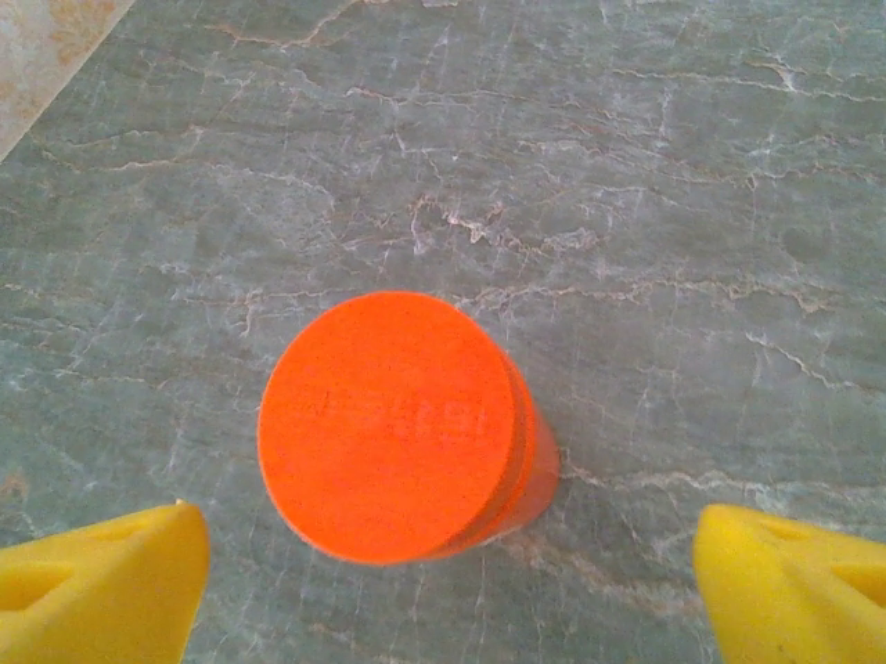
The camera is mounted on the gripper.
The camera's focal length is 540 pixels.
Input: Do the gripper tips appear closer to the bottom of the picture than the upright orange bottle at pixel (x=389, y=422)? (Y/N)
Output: Y
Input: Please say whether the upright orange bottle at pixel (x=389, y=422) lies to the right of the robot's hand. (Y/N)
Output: N
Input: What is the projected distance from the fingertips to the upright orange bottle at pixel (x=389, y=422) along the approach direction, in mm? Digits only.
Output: 13
